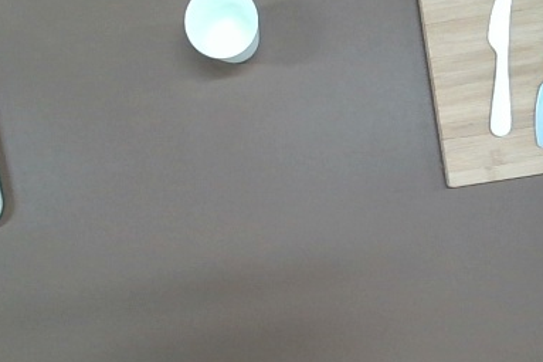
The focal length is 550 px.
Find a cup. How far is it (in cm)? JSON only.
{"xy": [221, 14], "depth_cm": 59.1}
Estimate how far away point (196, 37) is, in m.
0.57
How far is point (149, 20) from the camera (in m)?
0.65
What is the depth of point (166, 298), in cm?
66.1
